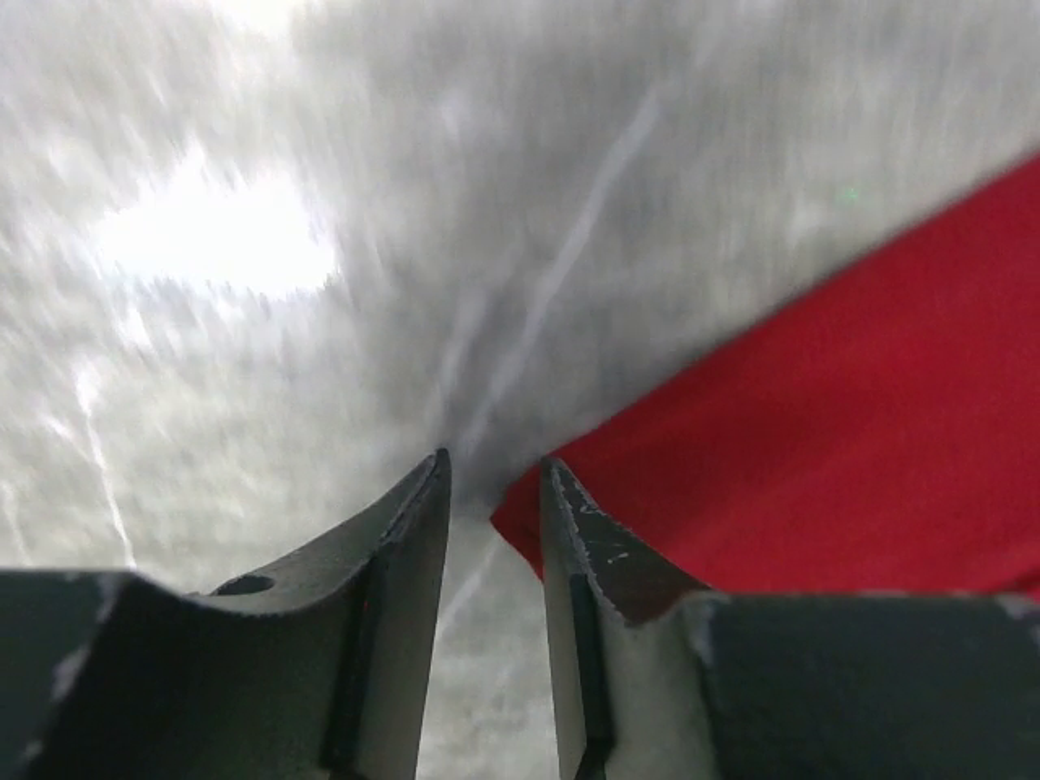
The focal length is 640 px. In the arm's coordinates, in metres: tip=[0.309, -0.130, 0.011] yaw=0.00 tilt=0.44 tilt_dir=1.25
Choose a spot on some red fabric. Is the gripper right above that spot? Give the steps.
Red fabric: pixel (850, 447)
Spot straight below the gripper: (490, 461)
Offset right in the picture ≈ 0.089 m
Offset up in the picture ≈ 0.002 m
Picture right, in the arm's axes = (cos(yaw), sin(yaw)) = (cos(0.00), sin(0.00)) = (1.000, 0.000)
Picture up, in the arm's axes = (-sin(yaw), cos(yaw)) = (0.000, 1.000)
Move = offset right × picture right + offset up × picture up = 0.089 × (1.000, 0.000) + 0.002 × (0.000, 1.000) = (0.089, 0.002) m
Goal = tip + move = (0.309, -0.130) + (0.089, 0.002) = (0.398, -0.128) m
Length of the move = √(0.089² + 0.002²) = 0.089 m
Lined up (within 0.02 m)? 0.089 ≥ 0.02, so no
